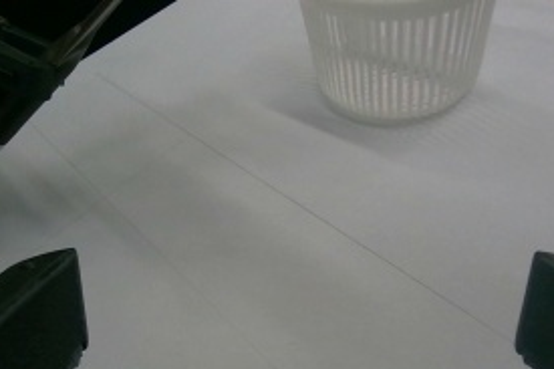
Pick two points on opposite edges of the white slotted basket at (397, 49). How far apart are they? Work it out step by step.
Real size ≈ 11.5 cm
Opposite edges: (315, 62), (480, 62)
Size in the image = 480 - 315 = 165 px
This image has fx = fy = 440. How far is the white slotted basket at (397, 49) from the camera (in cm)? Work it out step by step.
Depth = focal length * real size / size in the image = 440 * 11.5 / 165 = 30.7 cm
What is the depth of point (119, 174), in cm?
37.6
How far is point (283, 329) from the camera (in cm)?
25.2
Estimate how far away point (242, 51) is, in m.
0.452
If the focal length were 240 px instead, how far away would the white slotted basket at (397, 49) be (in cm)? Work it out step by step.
Depth = focal length * real size / size in the image = 240 * 11.5 / 165 = 16.7 cm
